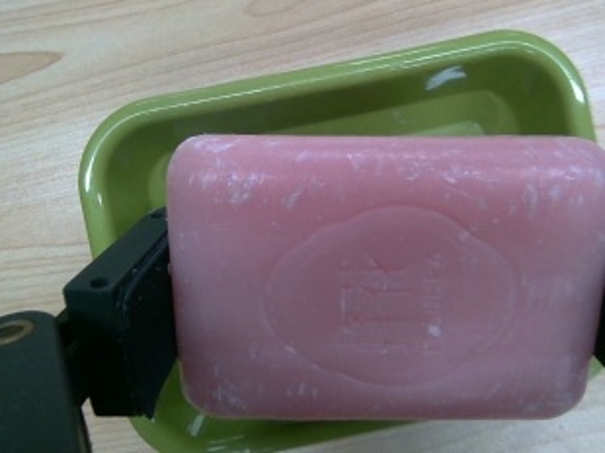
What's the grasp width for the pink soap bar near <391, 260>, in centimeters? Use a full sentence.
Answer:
For the pink soap bar near <391, 260>, the width is 4.9 centimeters.
